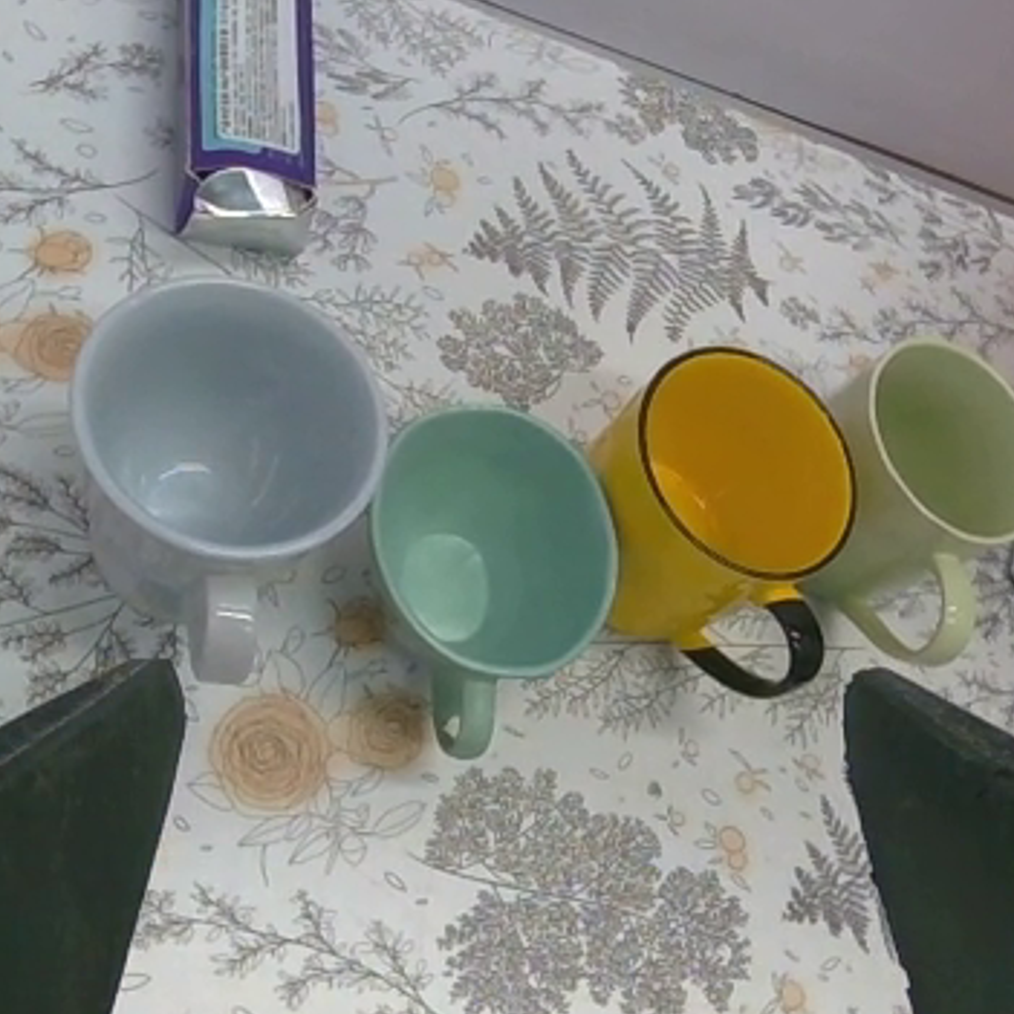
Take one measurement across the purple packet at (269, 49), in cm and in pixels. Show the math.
Actual span ≈ 4.8 cm
Opposite edges: (187, 47), (314, 51)
Span in pixels = √((314 − 187)² + (51 − 47)²) = 127 px
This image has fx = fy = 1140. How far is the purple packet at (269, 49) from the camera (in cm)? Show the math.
Distance = focal length × actual span / span in pixels = 1140 × 4.8 / 127 = 43.1 cm
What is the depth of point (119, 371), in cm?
31.4
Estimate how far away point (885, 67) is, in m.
0.601
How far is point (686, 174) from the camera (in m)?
0.556
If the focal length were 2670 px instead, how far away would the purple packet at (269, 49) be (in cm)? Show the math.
Distance = focal length × actual span / span in pixels = 2670 × 4.8 / 127 = 100.9 cm
